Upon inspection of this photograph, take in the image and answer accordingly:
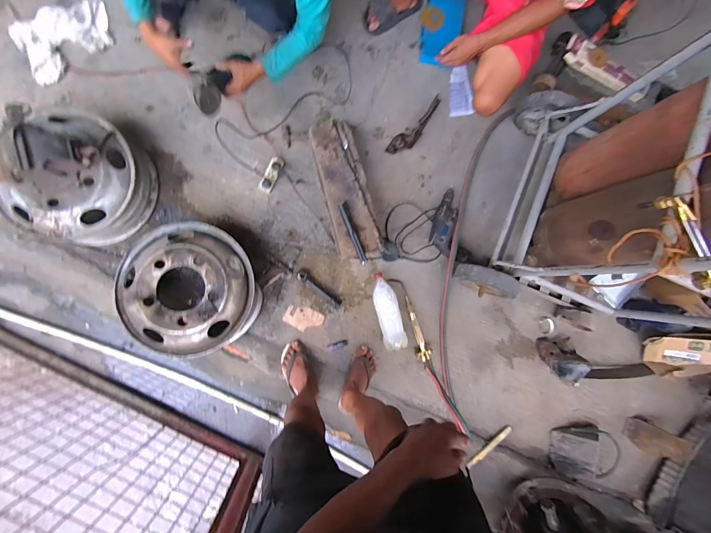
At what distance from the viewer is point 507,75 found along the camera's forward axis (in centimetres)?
113.0

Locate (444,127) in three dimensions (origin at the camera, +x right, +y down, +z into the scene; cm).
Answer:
(38.8, -60.7, 140.4)

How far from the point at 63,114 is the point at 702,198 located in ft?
6.047

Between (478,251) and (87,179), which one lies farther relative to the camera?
(478,251)

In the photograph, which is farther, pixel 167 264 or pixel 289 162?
pixel 289 162

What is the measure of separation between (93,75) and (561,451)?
249.8 cm

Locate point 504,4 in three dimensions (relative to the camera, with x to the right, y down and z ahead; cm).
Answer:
(51.1, -89.9, 110.3)

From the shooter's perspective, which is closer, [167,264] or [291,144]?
[167,264]

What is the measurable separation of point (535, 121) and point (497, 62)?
0.364 metres

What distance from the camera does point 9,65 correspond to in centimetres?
134.0

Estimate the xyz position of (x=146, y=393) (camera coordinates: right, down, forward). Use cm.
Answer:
(-82.5, 50.0, 126.8)

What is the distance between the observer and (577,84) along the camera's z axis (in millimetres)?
1403

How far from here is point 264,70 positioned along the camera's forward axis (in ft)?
3.543

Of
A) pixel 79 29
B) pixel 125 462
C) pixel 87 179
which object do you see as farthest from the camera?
pixel 79 29

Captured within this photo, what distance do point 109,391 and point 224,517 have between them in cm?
65.8

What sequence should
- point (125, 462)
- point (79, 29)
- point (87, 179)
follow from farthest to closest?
1. point (79, 29)
2. point (87, 179)
3. point (125, 462)

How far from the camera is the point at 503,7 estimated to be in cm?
111.3

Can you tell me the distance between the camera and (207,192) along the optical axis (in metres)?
1.298

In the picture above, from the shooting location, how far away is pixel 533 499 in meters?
1.285

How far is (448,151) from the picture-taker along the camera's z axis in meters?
1.393

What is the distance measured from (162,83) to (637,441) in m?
2.586

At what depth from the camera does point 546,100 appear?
1.246 meters

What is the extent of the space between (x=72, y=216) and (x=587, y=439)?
2139mm
